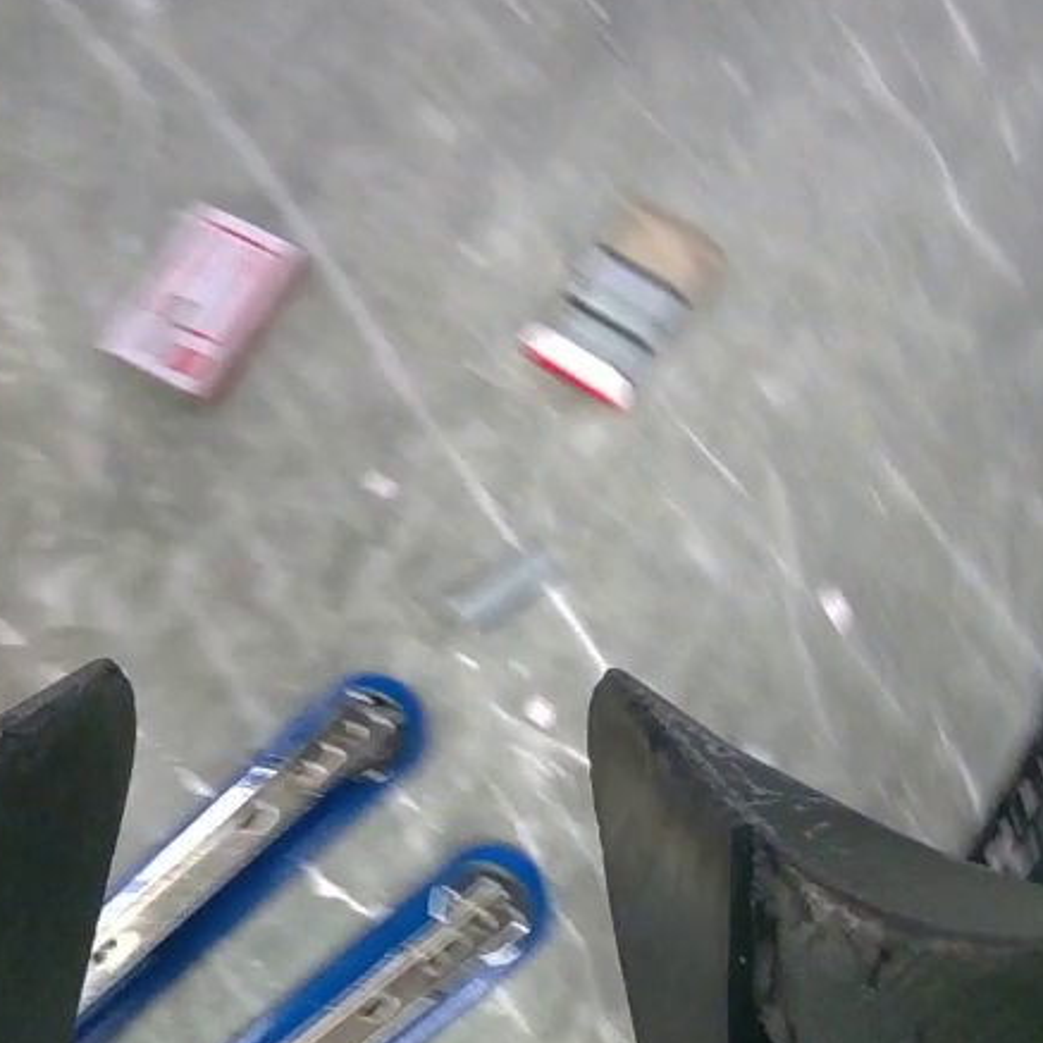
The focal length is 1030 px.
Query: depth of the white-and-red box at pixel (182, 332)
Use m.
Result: 0.366 m.
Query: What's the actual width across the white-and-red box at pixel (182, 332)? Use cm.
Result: 4.5 cm.
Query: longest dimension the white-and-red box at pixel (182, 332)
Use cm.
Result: 6.8 cm.
